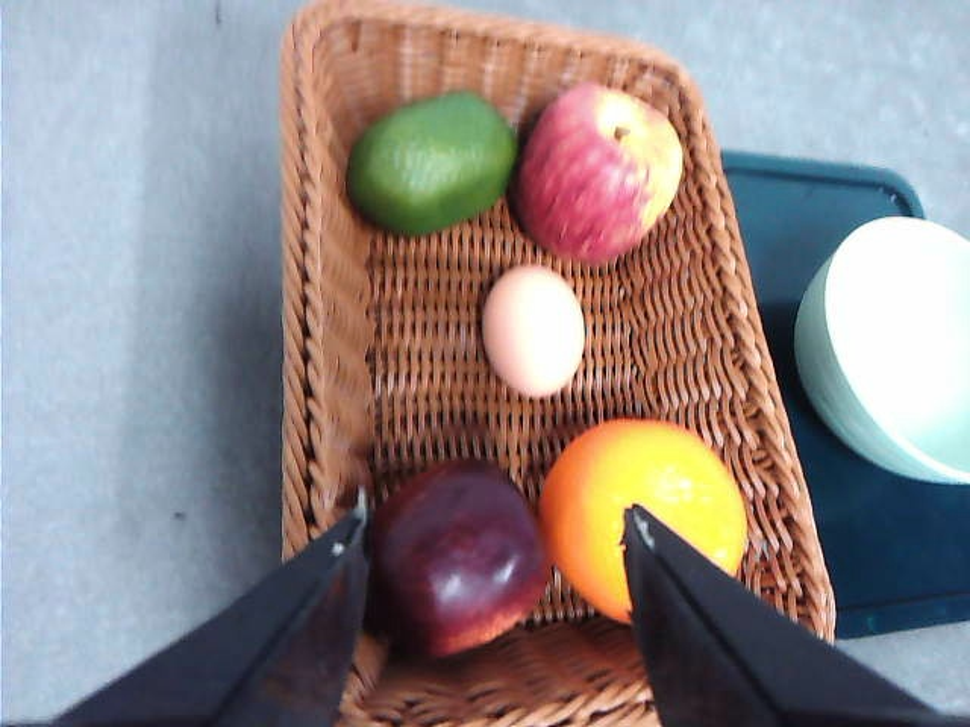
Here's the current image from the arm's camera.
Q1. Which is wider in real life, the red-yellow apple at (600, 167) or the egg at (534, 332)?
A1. The red-yellow apple.

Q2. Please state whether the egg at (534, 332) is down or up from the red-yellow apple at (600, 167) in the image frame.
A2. Down.

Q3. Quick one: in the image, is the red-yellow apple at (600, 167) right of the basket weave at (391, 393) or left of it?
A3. Right.

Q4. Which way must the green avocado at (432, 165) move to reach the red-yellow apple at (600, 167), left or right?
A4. Right.

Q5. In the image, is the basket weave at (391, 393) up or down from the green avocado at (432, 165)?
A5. Down.

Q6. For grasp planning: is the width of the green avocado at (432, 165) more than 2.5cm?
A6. Yes.

